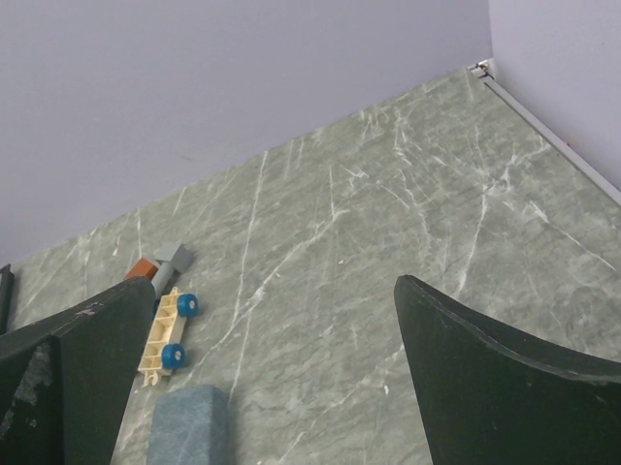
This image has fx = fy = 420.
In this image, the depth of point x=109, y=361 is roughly 0.112 m.
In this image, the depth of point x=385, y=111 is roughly 0.632 m.
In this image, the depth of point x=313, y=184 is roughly 0.584 m.
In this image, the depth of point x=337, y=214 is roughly 0.532 m.
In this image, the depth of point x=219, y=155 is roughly 0.673 m.
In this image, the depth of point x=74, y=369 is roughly 0.094 m.
